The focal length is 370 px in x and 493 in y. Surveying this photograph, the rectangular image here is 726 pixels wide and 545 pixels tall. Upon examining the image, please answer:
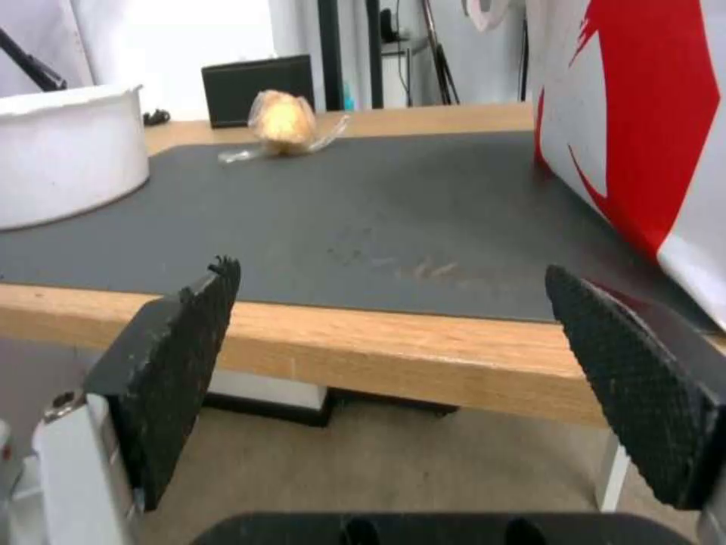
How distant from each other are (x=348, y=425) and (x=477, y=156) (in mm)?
926

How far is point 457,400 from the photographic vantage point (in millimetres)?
210

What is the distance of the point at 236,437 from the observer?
1.237 m

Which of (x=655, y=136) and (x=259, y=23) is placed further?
(x=259, y=23)

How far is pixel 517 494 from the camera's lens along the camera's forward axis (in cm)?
100.4

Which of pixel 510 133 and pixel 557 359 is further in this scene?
pixel 510 133

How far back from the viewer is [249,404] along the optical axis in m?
1.300

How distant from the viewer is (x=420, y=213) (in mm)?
343

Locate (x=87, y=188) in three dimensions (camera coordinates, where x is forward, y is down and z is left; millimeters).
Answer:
(409, -69, 308)

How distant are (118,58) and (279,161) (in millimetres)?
741

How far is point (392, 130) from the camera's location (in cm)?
63.6

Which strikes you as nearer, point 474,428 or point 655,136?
point 655,136

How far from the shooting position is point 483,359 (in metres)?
0.199

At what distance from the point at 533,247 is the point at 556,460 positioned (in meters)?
0.998

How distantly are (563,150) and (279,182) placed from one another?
12.18 inches

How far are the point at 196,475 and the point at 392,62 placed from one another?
1.580 m

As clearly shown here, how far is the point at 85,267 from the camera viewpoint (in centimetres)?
32.4

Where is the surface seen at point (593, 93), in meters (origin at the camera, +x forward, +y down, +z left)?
(0.225, -0.081, -0.141)

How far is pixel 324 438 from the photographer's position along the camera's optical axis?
1.202 m

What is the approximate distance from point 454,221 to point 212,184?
0.319 m

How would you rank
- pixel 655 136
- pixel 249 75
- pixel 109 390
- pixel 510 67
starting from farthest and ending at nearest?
pixel 510 67, pixel 249 75, pixel 655 136, pixel 109 390

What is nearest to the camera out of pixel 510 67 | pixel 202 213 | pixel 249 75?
pixel 202 213

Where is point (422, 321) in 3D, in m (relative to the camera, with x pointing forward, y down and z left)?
(0.227, 0.023, -0.036)
